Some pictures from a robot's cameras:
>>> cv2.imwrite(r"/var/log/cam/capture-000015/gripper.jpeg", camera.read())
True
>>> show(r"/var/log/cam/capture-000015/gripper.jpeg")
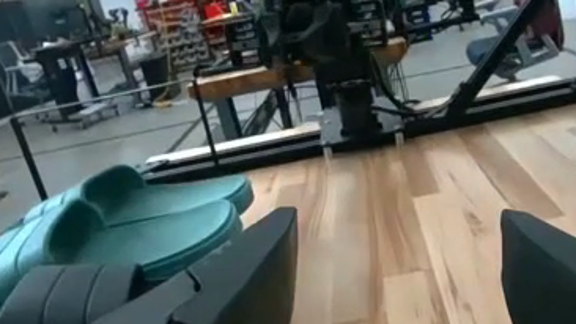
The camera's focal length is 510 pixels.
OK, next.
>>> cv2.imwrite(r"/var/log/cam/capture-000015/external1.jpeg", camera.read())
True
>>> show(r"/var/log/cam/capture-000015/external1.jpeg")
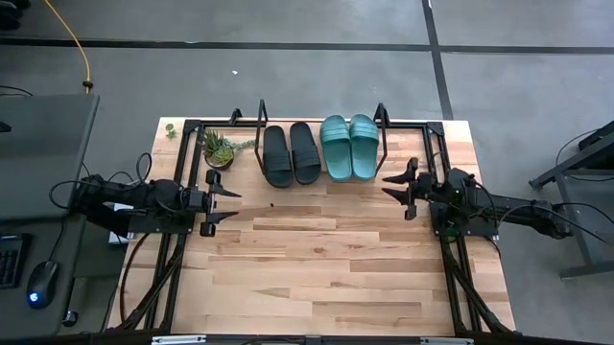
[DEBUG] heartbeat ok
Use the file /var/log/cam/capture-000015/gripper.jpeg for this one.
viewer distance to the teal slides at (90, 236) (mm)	509
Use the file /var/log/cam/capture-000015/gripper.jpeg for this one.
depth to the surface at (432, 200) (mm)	566
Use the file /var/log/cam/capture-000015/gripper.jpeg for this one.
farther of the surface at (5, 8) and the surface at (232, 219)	surface at (5, 8)
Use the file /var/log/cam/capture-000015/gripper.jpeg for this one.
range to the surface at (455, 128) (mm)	756
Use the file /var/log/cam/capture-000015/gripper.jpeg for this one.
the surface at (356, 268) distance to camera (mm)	484
